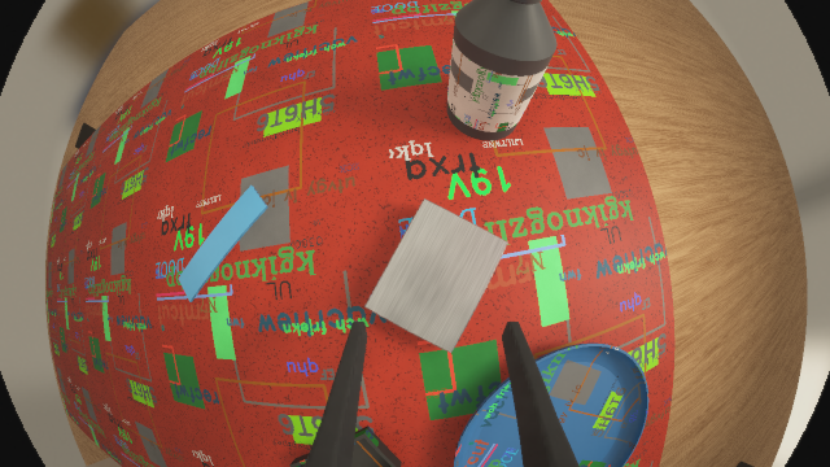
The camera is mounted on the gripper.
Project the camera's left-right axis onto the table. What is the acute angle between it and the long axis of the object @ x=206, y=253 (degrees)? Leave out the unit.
45
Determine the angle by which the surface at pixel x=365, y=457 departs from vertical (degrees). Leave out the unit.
90
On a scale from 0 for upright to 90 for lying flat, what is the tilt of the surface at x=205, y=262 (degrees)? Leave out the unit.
90
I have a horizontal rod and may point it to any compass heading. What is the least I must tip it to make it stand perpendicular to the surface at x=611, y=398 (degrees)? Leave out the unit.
90
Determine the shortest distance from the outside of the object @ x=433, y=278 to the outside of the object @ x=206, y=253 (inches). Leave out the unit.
4.8
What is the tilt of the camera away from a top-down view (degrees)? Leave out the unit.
11
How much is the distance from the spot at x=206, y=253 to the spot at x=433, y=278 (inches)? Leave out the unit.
8.4
